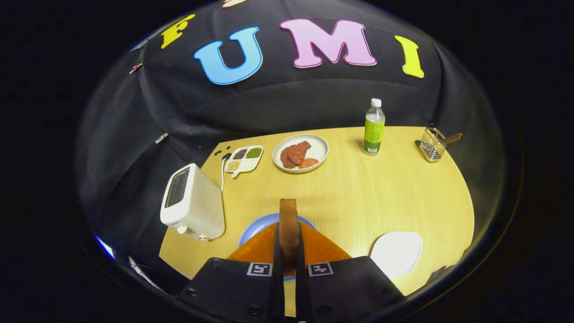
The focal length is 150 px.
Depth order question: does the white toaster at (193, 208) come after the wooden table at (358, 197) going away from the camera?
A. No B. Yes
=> A. No
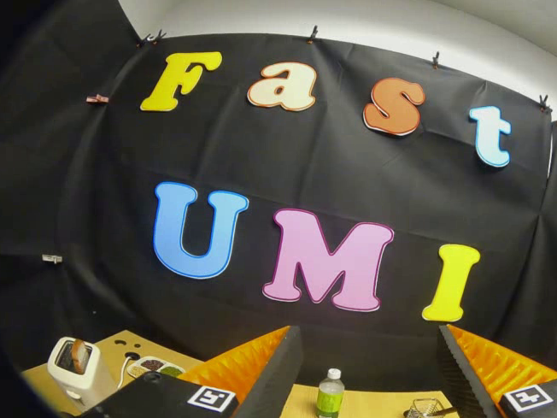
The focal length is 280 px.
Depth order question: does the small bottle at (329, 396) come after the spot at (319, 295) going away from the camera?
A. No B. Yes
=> A. No
